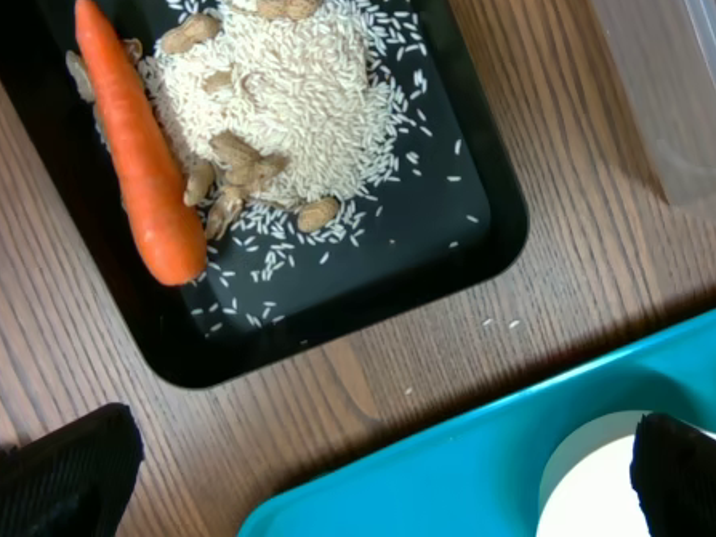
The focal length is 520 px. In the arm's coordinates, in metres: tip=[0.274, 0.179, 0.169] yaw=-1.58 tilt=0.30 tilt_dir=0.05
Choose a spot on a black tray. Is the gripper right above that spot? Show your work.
Black tray: pixel (380, 279)
Spot straight below the gripper: (392, 262)
Offset right in the image ≈ -0.006 m
Offset up in the image ≈ -0.009 m
Image right, in the arm's axes = (cos(yaw), sin(yaw)) = (cos(-1.58), sin(-1.58)) = (-0.009, -1.000)
Image up, in the arm's axes = (-sin(yaw), cos(yaw)) = (1.000, -0.009)
Move = offset right × image right + offset up × image up = -0.006 × (-0.009, -1.000) + (-0.009) × (1.000, -0.009) = (-0.009, 0.006) m
Goal = tip + move = (0.274, 0.179) + (-0.009, 0.006) = (0.265, 0.185) m
Distance to move = √((-0.009)² + 0.006²) = 0.011 m
Lined up (within 0.02 m)? 0.011 < 0.02, so yes
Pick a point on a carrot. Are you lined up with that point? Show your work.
Carrot: pixel (167, 230)
Spot straight below the gripper: (392, 262)
Offset right in the image ≈ -0.103 m
Offset up in the image ≈ 0.019 m
Image right, in the arm's axes = (cos(yaw), sin(yaw)) = (cos(-1.58), sin(-1.58)) = (-0.009, -1.000)
Image up, in the arm's axes = (-sin(yaw), cos(yaw)) = (1.000, -0.009)
Move = offset right × image right + offset up × image up = -0.103 × (-0.009, -1.000) + 0.019 × (1.000, -0.009) = (0.020, 0.103) m
Goal = tip + move = (0.274, 0.179) + (0.020, 0.103) = (0.294, 0.282) m
Distance to move = √(0.020² + 0.103²) = 0.105 m
Lined up (within 0.02 m)? 0.105 ≥ 0.02, so no
